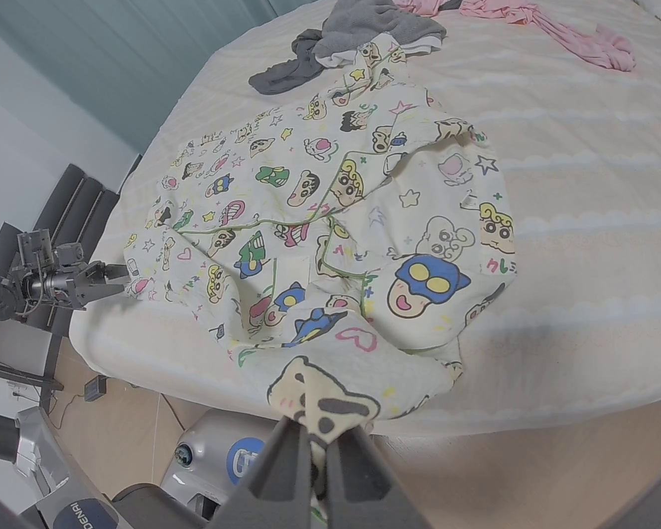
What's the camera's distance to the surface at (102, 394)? 91.7 centimeters
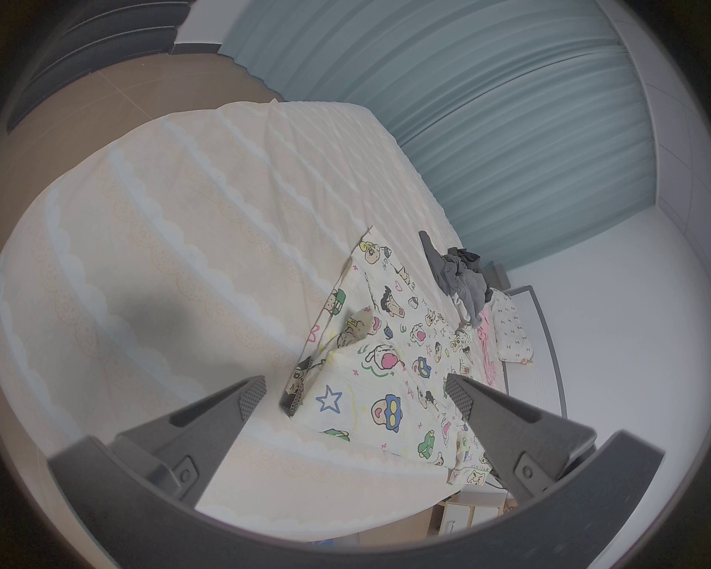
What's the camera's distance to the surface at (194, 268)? 12.2 centimeters
